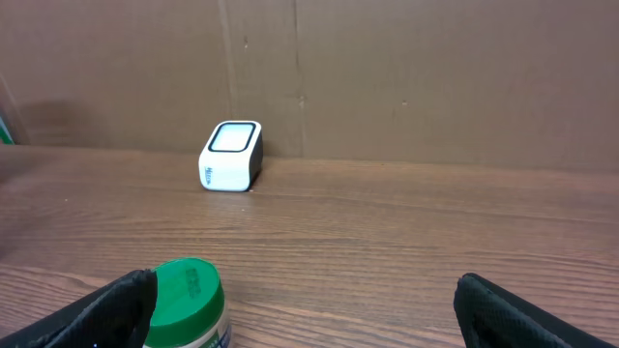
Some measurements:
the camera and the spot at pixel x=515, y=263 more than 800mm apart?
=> no
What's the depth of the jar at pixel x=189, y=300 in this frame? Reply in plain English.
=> 223mm, roughly.
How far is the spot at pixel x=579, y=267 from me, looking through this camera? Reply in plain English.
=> Roughly 338mm.
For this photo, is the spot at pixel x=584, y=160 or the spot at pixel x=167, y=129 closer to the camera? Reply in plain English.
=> Pretty sure it's the spot at pixel x=584, y=160.
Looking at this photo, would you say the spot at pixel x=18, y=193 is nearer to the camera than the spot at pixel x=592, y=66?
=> no
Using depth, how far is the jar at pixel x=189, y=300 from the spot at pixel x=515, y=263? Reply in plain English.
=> That's roughly 341mm.
